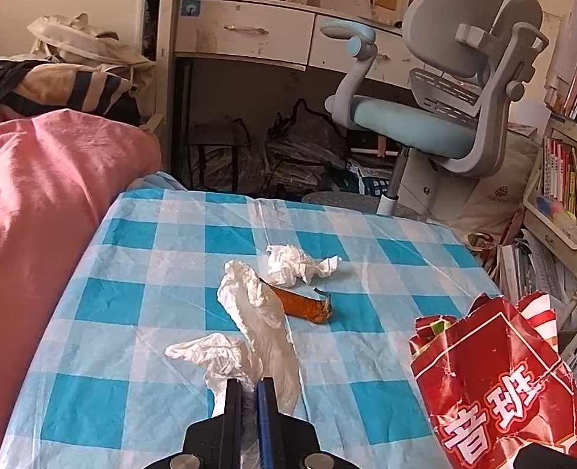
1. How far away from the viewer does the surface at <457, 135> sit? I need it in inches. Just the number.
29.1
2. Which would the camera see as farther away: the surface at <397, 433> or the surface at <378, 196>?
surface at <378, 196>
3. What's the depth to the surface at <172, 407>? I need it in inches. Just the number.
8.6
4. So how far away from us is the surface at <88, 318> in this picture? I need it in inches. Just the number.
10.5
